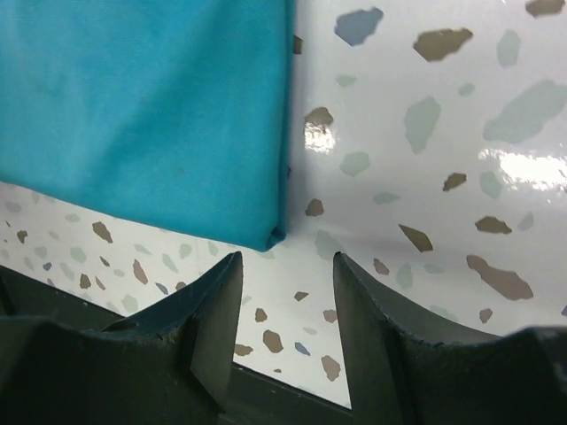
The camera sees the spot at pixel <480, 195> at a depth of 0.142 m.
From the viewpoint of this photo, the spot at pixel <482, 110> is 0.129 m away.
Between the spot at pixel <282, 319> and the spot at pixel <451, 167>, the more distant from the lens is the spot at pixel <282, 319>.
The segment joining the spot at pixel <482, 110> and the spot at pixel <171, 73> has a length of 0.130 m.
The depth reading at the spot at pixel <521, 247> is 0.144 m.
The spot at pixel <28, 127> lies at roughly 0.208 m from the camera.
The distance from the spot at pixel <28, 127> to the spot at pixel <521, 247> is 0.270 m.
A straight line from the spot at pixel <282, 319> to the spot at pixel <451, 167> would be 0.133 m long.
